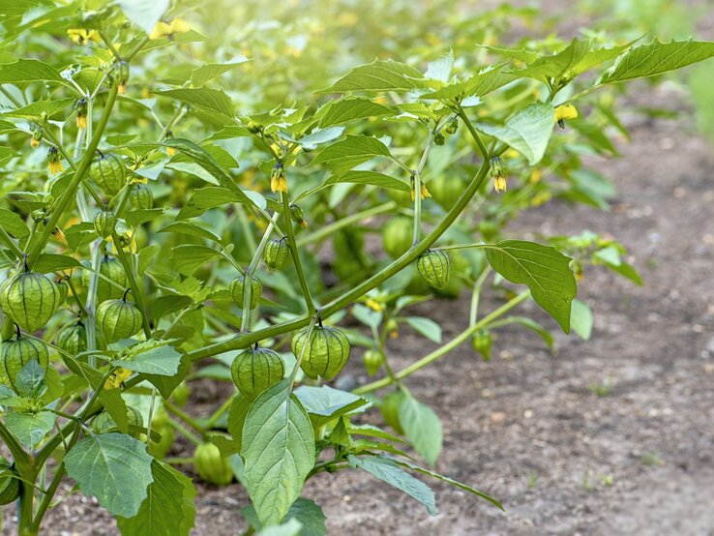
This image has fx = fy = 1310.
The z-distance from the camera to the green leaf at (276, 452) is 78.6 cm.
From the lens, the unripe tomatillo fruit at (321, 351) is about 80.2 cm away.
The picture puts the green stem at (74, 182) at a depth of 74.6 cm.
